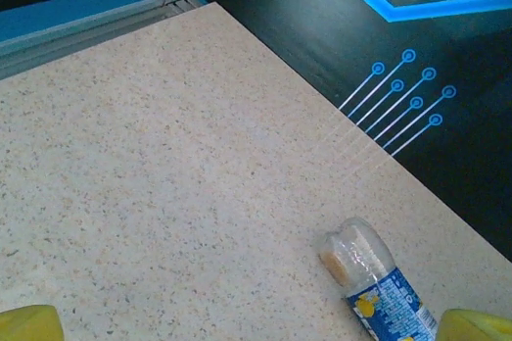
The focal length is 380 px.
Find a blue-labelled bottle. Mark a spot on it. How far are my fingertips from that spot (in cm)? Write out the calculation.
Where the fingertips would meet: pixel (247, 327), depth ≈ 9.3 cm
Blue-labelled bottle: pixel (387, 306), depth ≈ 34.0 cm
Ahead = object depth − fingertip depth = 34.0 − 9.3 = 24.7 cm
Right of the fingertips ≈ 12.8 cm
Down from the fingertips ≈ 7.2 cm
Straight-line distance = √(ahead² + right² + down²) = √(24.7² + 12.8² + 7.2²) = 28.7 cm
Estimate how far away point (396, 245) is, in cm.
47.8
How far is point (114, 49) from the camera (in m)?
0.421
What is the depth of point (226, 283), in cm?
33.0
